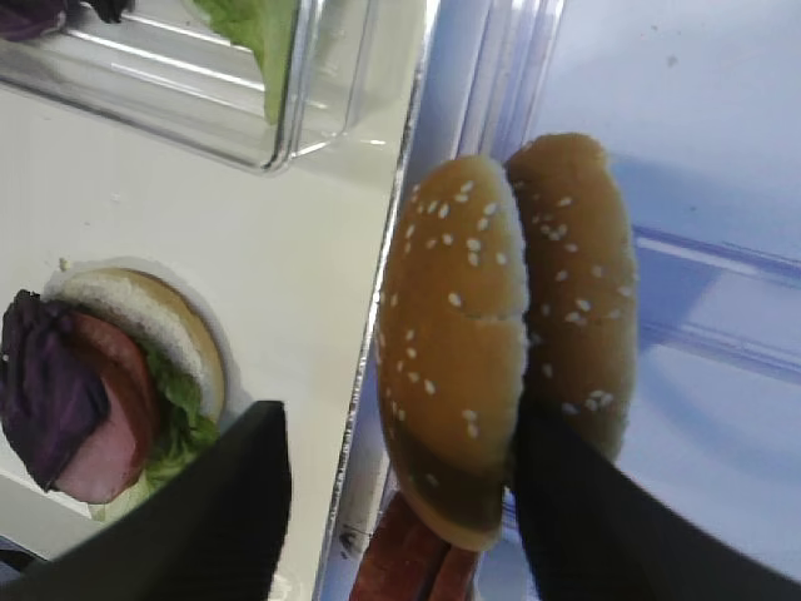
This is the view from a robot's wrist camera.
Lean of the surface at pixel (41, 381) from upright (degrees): 66
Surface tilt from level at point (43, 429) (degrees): 2
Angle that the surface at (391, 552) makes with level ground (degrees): 55
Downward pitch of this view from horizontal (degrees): 63
